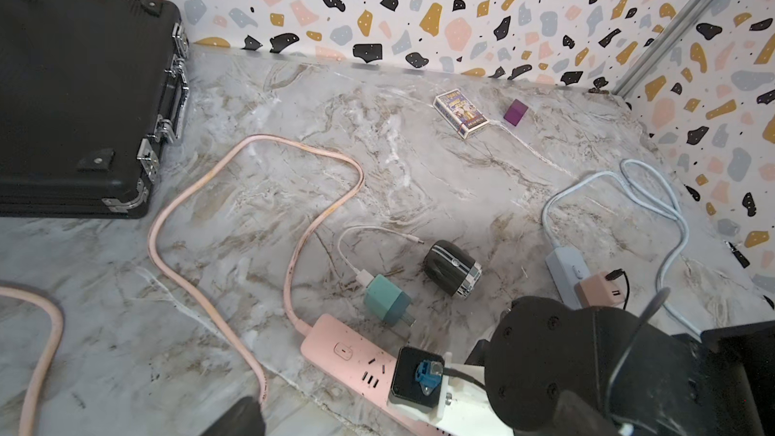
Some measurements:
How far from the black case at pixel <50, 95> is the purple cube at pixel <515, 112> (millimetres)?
629 mm or so.
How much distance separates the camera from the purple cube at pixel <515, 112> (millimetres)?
I'd estimate 605 mm.
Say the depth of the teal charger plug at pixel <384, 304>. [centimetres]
Around 33.8 cm.
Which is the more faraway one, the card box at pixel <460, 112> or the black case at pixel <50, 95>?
That's the card box.
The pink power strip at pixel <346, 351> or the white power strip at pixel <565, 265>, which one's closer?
The pink power strip is closer to the camera.
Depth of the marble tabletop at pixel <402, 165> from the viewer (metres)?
0.491 m.
